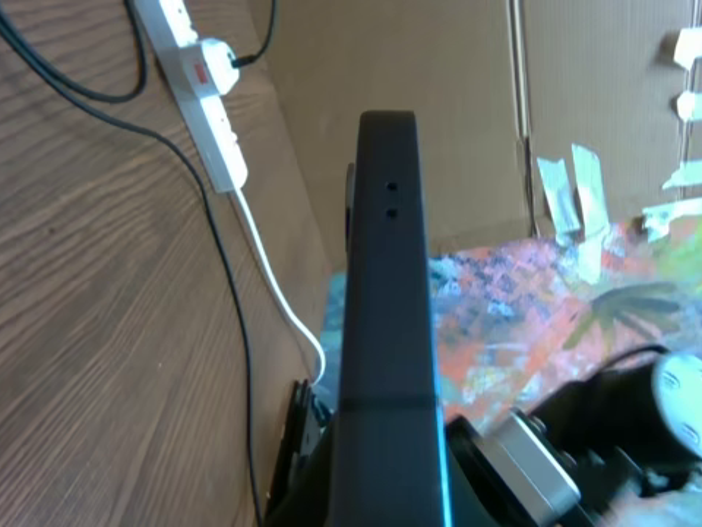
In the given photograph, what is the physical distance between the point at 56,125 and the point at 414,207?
313 millimetres

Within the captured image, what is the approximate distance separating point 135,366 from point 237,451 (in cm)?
16.9

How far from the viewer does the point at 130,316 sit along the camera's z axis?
0.358 m

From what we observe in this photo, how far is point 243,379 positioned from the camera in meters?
0.516

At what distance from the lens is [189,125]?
0.501m

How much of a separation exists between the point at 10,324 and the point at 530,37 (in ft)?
2.822

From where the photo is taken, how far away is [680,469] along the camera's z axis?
23.5 cm

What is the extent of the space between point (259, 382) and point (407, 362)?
0.504 m

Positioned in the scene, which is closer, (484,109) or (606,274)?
(484,109)

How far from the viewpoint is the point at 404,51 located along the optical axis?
33.03 inches

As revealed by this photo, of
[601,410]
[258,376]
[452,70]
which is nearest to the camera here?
[601,410]

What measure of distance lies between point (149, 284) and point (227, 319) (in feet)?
0.423

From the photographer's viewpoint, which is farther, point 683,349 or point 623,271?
point 683,349

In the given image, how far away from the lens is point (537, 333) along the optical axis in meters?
1.132

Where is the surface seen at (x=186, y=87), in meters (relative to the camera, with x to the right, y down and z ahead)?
(-0.160, -0.173, 0.479)

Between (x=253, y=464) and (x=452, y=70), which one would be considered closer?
(x=253, y=464)

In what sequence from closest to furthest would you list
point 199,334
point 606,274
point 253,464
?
point 199,334 < point 253,464 < point 606,274

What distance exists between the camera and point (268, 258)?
0.664m

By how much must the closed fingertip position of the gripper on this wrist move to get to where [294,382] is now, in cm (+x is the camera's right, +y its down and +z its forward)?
(-8.3, 13.1, 56.9)

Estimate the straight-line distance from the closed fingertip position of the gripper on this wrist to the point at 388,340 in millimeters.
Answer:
28

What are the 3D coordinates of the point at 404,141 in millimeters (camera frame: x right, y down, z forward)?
(13, -29, 111)

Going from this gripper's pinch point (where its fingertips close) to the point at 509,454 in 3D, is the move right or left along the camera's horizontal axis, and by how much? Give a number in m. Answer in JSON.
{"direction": "right", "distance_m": 0.061}

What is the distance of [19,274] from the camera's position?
0.895 ft

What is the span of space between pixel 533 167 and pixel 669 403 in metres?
0.781

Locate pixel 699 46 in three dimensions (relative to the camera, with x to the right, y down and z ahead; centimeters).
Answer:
(63.6, -39.7, 80.6)

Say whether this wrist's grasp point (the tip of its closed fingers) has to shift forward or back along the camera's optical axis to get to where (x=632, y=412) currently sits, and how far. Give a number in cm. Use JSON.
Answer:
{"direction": "forward", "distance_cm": 14.4}

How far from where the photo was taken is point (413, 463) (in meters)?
0.064
